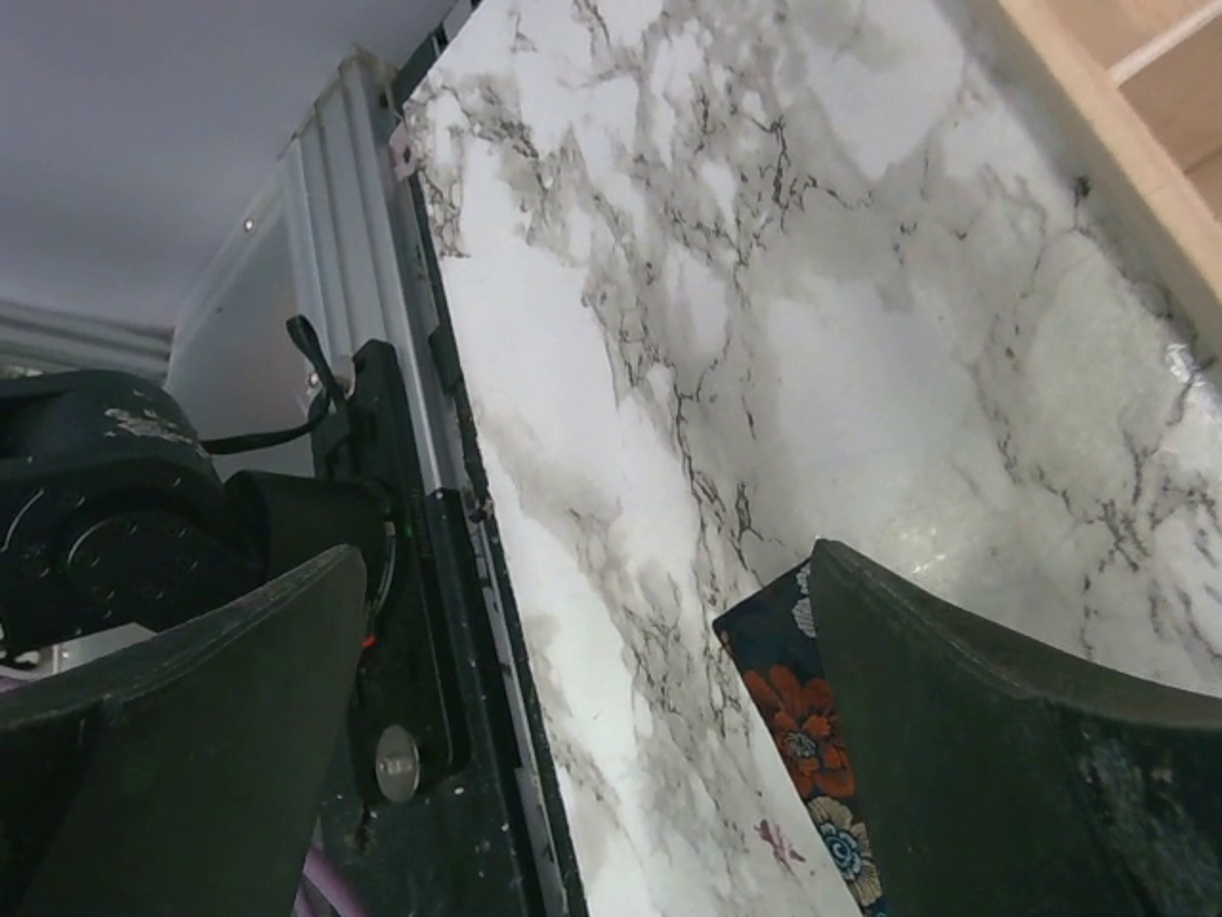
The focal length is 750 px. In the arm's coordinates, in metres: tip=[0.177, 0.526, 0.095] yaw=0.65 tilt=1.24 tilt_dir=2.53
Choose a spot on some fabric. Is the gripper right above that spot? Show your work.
Fabric: at (766, 631)
Spot straight below the gripper: (777, 585)
Offset right in the picture ≈ 0.007 m
Offset up in the picture ≈ -0.013 m
Picture right, in the arm's axes = (cos(yaw), sin(yaw)) = (cos(0.65), sin(0.65)) = (0.796, 0.605)
Picture up, in the arm's axes = (-sin(yaw), cos(yaw)) = (-0.605, 0.796)
Move = offset right × picture right + offset up × picture up = 0.007 × (0.796, 0.605) + (-0.013) × (-0.605, 0.796) = (0.013, -0.006) m
Goal = tip + move = (0.177, 0.526) + (0.013, -0.006) = (0.190, 0.520) m
Length of the move = √(0.013² + (-0.006)²) = 0.014 m
Lined up (within 0.02 m)? 0.014 < 0.02, so yes
